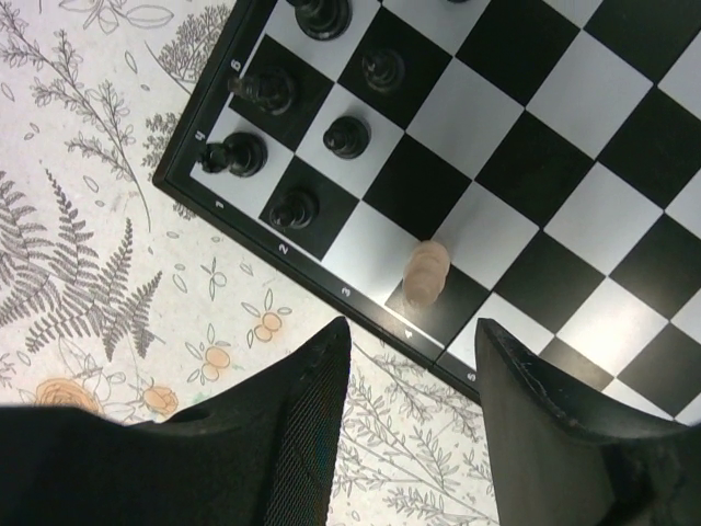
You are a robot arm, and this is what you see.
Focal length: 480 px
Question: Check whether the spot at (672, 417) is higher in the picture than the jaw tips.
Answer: No

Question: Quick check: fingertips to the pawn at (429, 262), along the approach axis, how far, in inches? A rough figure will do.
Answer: 1 in

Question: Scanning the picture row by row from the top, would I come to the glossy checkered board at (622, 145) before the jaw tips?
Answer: Yes

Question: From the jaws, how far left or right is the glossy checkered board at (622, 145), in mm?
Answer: Right by 76 mm

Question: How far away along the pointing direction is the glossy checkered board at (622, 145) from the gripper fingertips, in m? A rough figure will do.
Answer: 0.06 m

